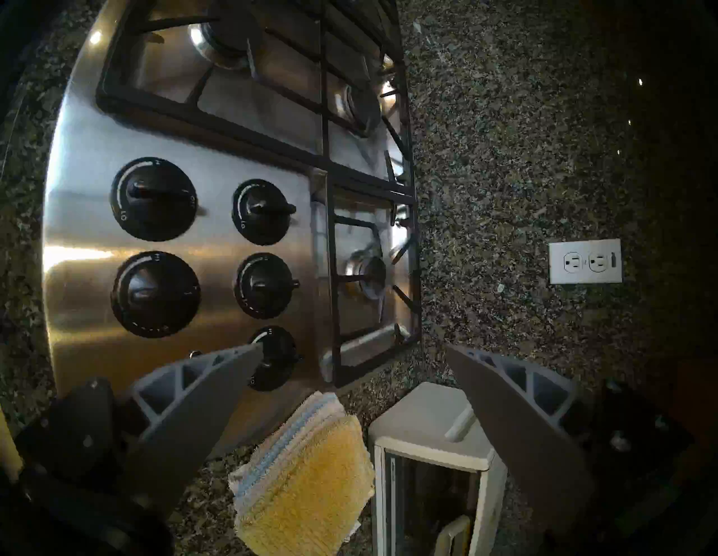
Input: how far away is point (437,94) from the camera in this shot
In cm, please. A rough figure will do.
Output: 53 cm
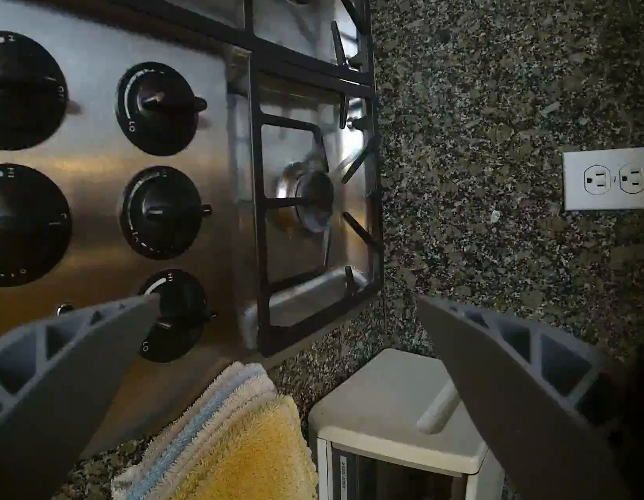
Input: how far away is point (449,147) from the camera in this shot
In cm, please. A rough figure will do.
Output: 52 cm
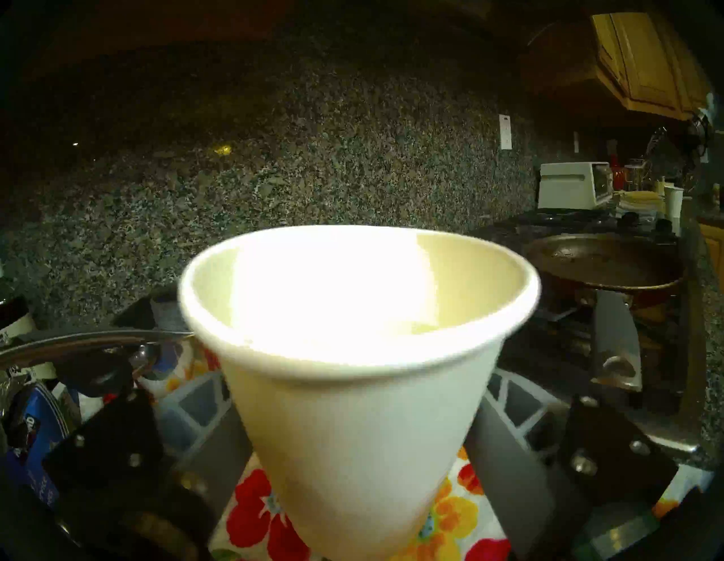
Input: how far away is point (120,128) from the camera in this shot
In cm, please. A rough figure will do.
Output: 31 cm
